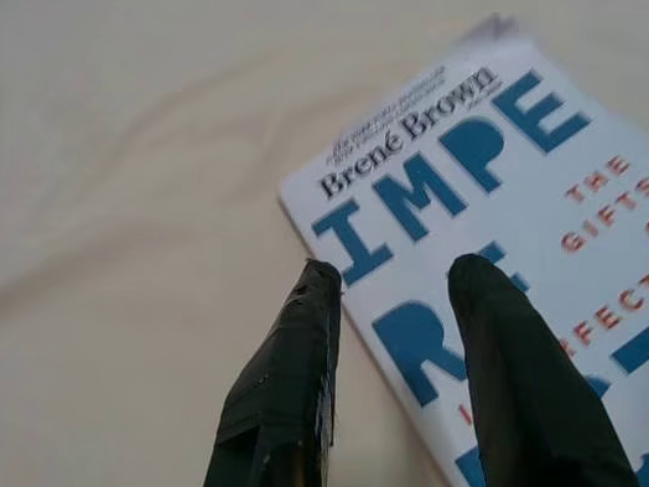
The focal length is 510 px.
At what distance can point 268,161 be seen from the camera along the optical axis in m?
0.280

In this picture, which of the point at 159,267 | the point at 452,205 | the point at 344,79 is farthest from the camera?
the point at 344,79

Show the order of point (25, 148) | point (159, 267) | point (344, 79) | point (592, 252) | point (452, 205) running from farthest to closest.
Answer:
point (25, 148) > point (344, 79) > point (159, 267) > point (452, 205) > point (592, 252)

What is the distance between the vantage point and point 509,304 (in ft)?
0.269

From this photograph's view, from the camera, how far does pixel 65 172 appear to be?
12.59 inches

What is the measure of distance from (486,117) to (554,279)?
87mm

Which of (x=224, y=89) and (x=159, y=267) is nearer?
(x=159, y=267)

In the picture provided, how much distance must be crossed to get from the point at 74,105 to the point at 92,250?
5.51 inches

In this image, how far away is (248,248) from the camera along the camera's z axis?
0.252 metres

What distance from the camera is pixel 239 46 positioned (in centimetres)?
35.5

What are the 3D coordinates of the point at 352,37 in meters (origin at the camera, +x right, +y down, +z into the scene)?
(0.019, -0.136, 0.329)

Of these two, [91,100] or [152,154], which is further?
[91,100]

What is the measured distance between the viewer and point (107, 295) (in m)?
0.259

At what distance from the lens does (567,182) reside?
0.204 m

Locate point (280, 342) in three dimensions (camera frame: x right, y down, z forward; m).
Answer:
(-0.007, 0.015, 0.077)

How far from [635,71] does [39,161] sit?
35.8 cm

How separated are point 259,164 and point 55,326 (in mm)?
132

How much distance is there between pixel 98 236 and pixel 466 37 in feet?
0.731

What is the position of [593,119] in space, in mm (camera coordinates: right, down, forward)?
(118, -54, 213)

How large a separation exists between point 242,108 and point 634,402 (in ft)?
0.836

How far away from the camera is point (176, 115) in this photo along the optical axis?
326 mm

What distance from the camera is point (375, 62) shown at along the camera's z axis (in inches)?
12.11

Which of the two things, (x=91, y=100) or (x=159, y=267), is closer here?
(x=159, y=267)
